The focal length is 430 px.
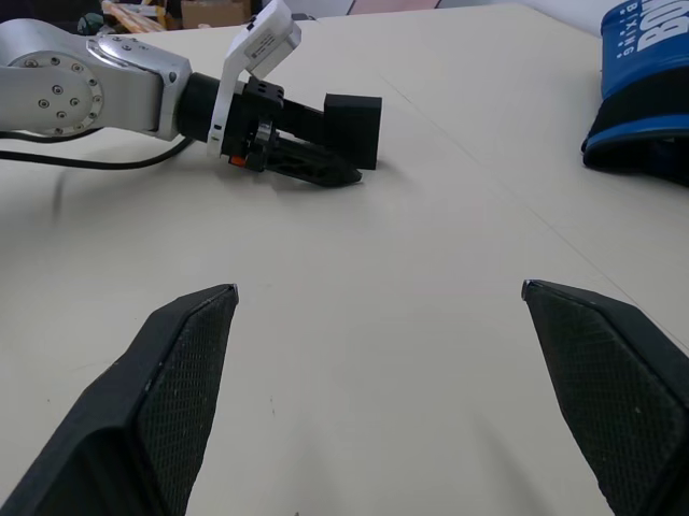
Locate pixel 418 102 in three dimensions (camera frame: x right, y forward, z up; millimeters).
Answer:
(83, 441, 162)

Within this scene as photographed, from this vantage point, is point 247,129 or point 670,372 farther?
point 247,129

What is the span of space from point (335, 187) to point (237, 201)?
7.4 centimetres

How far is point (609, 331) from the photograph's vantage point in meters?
0.071

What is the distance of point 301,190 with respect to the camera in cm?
31.9

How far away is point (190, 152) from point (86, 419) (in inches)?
12.70

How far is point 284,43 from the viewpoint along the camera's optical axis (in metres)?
0.288

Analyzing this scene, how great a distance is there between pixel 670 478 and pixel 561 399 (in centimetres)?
2.7

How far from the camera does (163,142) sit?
13.98 inches

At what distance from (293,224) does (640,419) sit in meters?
0.246

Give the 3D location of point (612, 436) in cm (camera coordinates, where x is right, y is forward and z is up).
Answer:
(4.6, 7.1, -3.0)

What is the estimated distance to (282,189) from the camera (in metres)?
0.319

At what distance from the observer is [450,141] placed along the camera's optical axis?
386mm

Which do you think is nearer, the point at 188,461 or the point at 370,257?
the point at 188,461

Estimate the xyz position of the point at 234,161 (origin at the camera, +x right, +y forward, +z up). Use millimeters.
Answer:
(-76, 309, 70)

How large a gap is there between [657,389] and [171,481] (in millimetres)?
74

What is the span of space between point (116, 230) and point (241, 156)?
9.8 cm

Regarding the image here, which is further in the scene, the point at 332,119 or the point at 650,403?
the point at 332,119

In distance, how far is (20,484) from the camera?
52mm

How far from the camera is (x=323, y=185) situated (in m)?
0.319

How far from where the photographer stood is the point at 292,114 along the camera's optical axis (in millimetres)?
308
